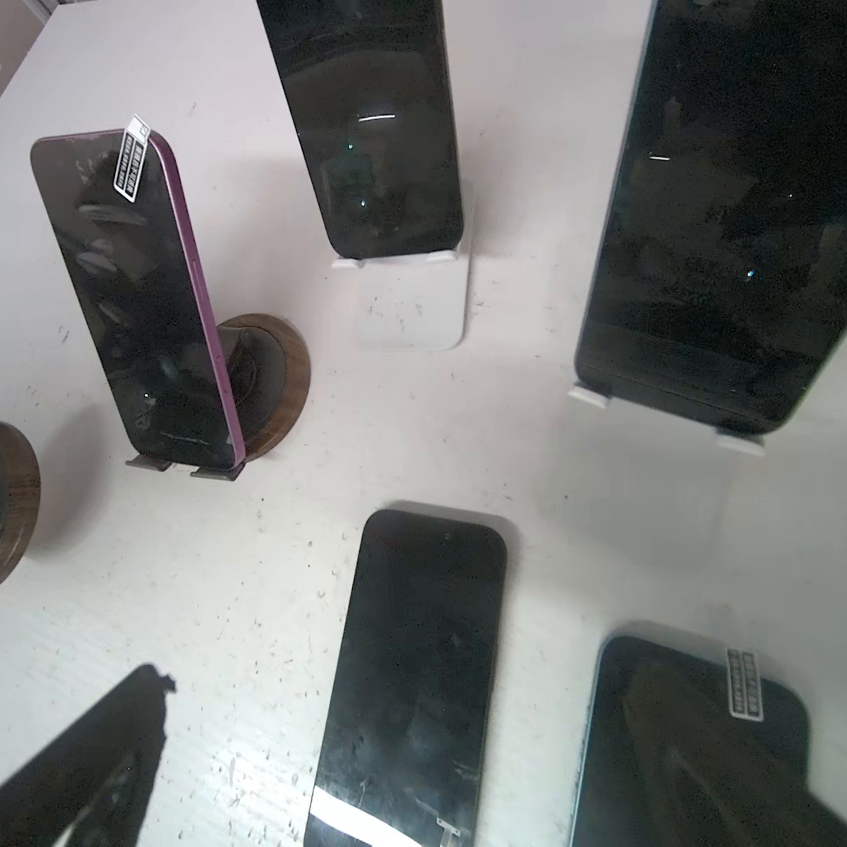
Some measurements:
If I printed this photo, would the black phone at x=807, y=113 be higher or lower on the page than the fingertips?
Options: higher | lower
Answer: higher
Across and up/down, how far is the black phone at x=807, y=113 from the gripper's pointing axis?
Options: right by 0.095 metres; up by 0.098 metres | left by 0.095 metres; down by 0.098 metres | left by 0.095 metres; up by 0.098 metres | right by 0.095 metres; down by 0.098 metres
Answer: right by 0.095 metres; up by 0.098 metres
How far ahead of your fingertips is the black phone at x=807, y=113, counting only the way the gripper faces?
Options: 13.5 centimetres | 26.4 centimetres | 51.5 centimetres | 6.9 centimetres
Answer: 6.9 centimetres
